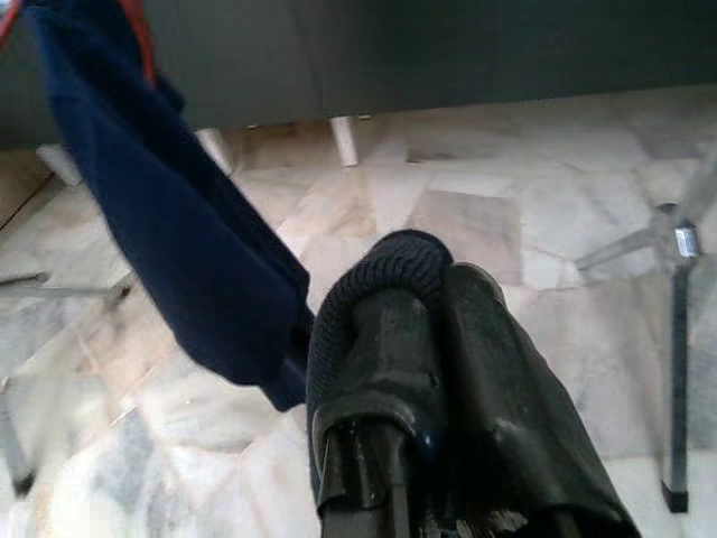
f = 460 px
Camera-wise, the point at 15,376 or the point at 677,489, which is closer? Answer: point at 677,489
which of the point at 458,203 and the point at 625,359 does the camera see from farther away Answer: point at 458,203
How far away does the point at 238,515 sit from the point where this was shot in millimeters? Number only. Answer: 734
what is distance of the point at 494,187 to the camera
Give it in millimeters. Number only. Answer: 1090
If I'm looking through this camera, how far away is the point at 381,297 in millimeters? Number only. Answer: 78
Estimate the real-world distance between the point at 494,187 and the point at 238,515. Give it in millimeters. Number only. Answer: 864
